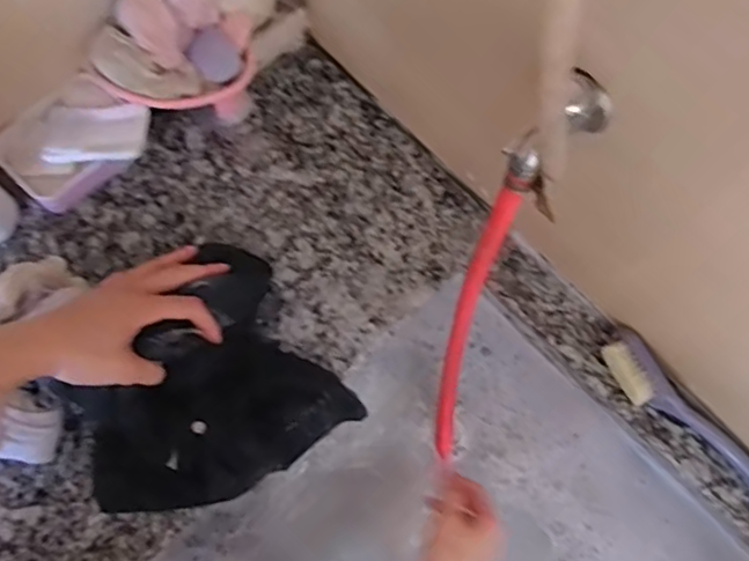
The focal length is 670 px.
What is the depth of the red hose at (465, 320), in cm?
63.8
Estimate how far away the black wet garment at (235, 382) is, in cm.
59.9
